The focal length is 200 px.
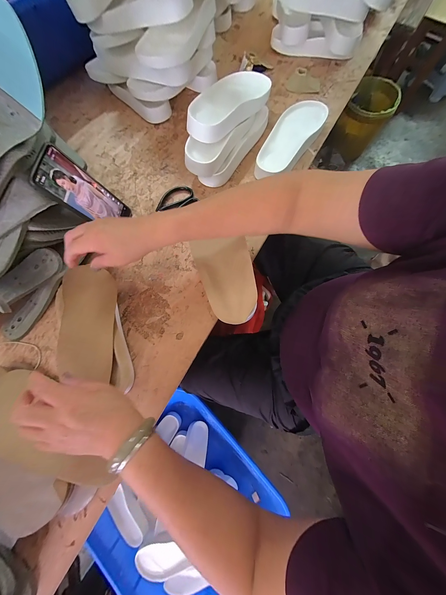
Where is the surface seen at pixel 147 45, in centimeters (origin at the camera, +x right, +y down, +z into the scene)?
(-14.7, -49.3, 39.9)

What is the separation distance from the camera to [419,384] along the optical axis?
6.66 inches

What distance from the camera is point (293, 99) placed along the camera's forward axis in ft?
1.75

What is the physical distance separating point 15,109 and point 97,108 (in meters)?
0.36

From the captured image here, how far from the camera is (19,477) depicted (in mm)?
294

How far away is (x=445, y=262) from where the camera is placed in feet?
0.59

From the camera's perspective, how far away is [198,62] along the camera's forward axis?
501 millimetres

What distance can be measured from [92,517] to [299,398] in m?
0.39

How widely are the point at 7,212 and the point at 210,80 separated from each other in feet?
1.84

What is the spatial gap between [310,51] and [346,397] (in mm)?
862

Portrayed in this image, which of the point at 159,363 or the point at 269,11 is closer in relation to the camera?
the point at 159,363

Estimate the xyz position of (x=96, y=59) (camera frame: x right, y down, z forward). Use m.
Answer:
(-0.296, -0.556, 0.479)

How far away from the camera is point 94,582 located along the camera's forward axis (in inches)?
26.06

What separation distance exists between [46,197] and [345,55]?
2.621 ft

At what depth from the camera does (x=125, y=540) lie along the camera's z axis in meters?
0.65

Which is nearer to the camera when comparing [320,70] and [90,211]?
[90,211]

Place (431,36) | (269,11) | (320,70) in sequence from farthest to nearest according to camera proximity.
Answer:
(431,36)
(269,11)
(320,70)

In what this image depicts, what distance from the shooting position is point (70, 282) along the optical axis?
36.5 centimetres

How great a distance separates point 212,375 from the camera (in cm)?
51.7

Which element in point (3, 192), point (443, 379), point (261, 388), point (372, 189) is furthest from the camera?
point (261, 388)

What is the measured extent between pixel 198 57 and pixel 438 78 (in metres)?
2.16

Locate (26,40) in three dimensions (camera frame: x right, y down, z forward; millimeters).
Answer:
(-234, -306, 243)

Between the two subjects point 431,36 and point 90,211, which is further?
point 431,36
